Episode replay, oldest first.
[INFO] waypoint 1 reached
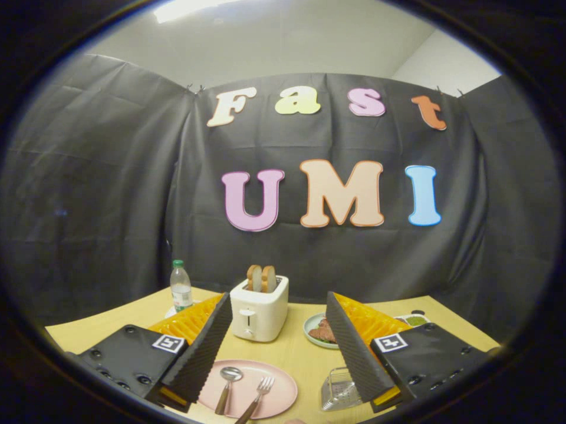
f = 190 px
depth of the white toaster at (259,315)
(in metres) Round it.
0.40 m.
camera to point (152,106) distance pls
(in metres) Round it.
0.84 m.
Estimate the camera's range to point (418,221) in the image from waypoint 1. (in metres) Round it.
0.68 m.
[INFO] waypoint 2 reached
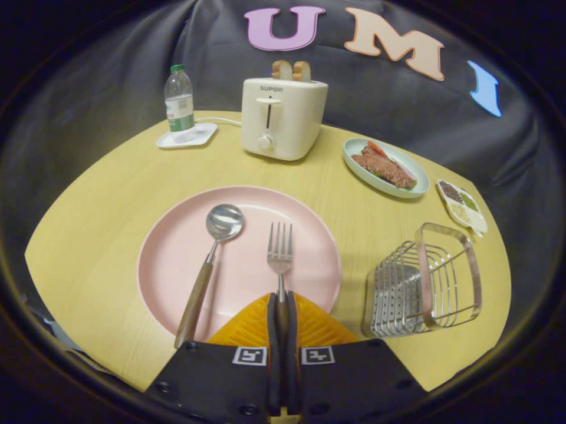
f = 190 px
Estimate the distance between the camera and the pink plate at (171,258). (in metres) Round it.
0.19 m.
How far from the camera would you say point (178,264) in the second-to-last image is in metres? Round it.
0.49 m.
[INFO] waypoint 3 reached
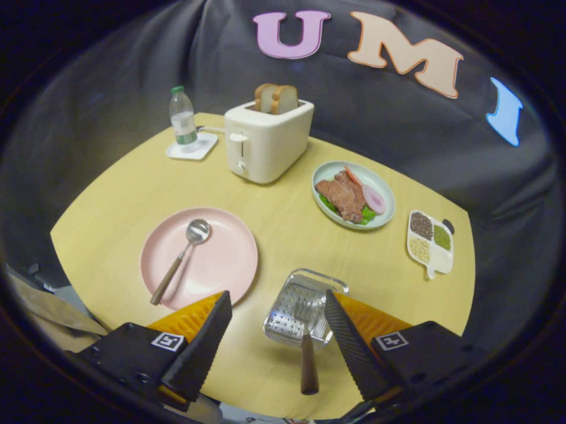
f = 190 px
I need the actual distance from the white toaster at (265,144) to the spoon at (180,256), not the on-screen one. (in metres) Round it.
0.27 m.
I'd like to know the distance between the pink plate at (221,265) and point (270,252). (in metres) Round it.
0.09 m.
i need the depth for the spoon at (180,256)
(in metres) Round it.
0.28 m.
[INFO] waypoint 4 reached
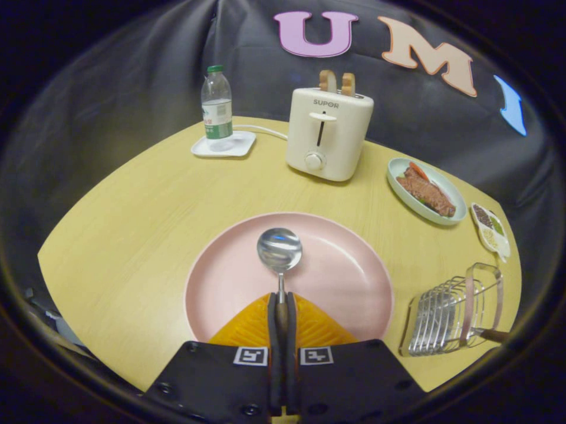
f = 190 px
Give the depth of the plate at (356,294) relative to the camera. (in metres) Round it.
0.19 m.
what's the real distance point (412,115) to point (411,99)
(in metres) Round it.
0.07 m.
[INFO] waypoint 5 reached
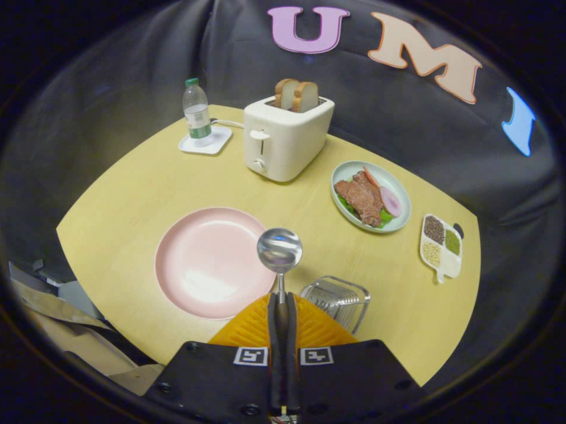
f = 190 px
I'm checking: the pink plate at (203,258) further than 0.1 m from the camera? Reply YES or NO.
YES.
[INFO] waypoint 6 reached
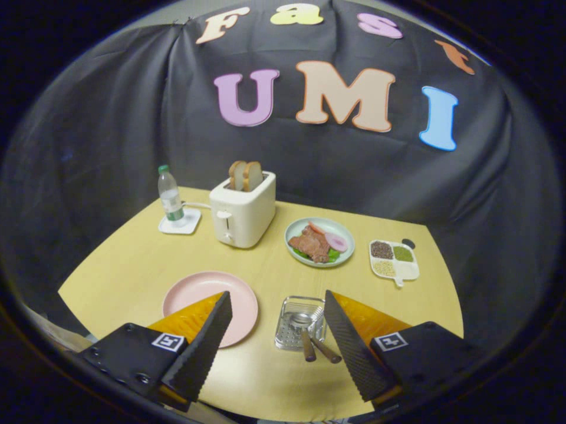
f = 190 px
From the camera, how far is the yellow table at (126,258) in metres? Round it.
0.44 m.
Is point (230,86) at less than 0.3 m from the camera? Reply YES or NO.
NO.
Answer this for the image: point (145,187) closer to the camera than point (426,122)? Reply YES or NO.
NO.
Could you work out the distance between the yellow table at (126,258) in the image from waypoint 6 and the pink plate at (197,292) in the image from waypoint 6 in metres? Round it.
0.30 m.
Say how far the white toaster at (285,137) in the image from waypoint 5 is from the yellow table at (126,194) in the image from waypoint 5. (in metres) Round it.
0.43 m.
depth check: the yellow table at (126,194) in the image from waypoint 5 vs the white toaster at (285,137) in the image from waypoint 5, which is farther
The yellow table.
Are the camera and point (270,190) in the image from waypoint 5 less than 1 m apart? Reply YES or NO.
YES.
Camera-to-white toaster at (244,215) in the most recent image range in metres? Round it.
0.46 m.
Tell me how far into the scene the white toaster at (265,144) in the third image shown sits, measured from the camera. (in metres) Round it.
0.34 m.
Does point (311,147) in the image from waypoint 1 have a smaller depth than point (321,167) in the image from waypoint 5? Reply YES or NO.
NO.
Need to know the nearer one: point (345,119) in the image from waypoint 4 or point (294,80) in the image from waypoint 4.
Point (345,119) in the image from waypoint 4.
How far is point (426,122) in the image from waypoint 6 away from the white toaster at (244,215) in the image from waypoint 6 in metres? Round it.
0.74 m.
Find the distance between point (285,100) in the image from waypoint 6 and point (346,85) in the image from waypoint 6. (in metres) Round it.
0.24 m.
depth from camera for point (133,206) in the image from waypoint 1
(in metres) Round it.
0.81 m.
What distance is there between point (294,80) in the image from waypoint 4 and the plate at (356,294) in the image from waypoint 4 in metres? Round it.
0.72 m.
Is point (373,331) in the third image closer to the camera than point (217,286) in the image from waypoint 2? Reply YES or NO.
YES.
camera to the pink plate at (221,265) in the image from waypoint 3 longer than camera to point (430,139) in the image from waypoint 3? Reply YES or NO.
NO.
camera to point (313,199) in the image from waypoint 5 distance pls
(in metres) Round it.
0.41 m.
